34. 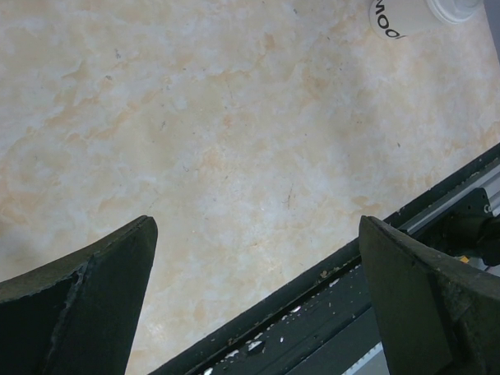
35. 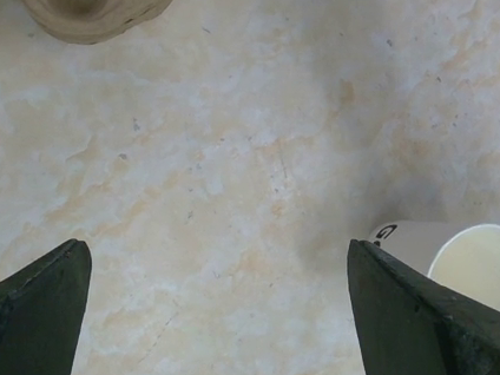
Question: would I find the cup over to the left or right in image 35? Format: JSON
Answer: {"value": "right"}

